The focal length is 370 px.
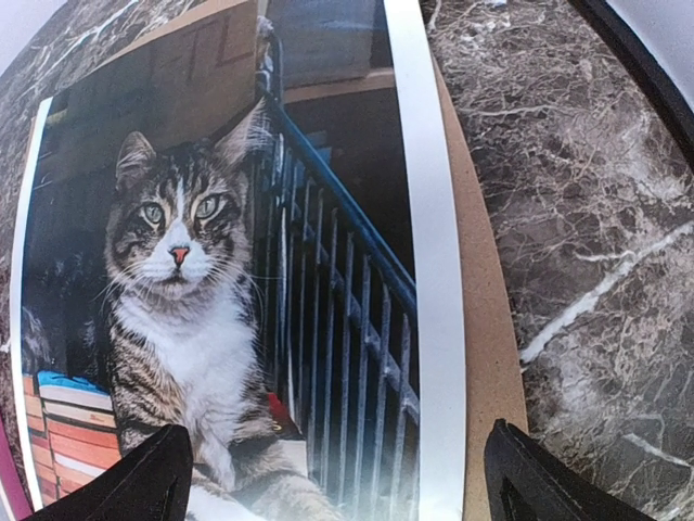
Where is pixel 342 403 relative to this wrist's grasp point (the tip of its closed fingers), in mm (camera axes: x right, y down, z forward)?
(1, 1, 38)

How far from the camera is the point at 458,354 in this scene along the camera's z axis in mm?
122

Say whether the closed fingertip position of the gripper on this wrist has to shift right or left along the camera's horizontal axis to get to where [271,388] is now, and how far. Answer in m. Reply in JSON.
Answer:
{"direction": "left", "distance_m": 0.026}

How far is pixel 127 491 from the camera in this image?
6.0cm

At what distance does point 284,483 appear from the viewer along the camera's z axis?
13.3 centimetres

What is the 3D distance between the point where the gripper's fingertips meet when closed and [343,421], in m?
0.038

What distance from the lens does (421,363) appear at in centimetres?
12.6

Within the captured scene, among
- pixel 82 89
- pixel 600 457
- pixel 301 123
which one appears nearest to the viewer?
pixel 600 457

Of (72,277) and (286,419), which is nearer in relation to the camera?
(286,419)

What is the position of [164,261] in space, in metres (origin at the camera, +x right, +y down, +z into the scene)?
(-0.082, 0.000, 0.164)

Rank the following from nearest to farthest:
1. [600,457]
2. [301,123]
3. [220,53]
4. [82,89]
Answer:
[600,457], [301,123], [220,53], [82,89]

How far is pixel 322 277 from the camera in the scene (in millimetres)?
141

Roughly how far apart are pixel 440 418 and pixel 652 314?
94 millimetres

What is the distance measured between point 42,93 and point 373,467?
0.390 meters

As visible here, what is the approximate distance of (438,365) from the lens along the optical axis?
0.405 ft

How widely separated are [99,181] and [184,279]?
9.6 cm

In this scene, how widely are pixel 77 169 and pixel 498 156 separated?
24.2 centimetres

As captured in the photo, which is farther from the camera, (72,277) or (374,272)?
(72,277)

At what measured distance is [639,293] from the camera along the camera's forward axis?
11.1 centimetres

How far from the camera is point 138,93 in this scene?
0.620 ft

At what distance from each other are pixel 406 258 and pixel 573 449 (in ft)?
0.328

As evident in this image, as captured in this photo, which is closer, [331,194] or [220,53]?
[331,194]

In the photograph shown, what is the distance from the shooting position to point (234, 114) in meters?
0.164

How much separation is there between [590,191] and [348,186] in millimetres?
98

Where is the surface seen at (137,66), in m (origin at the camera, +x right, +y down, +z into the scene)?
(-0.130, -0.125, 0.194)

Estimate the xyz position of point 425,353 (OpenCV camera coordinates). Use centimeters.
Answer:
(3.1, 3.3, 12.6)

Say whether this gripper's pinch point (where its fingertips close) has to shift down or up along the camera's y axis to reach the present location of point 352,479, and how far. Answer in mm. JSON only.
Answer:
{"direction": "down", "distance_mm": 32}
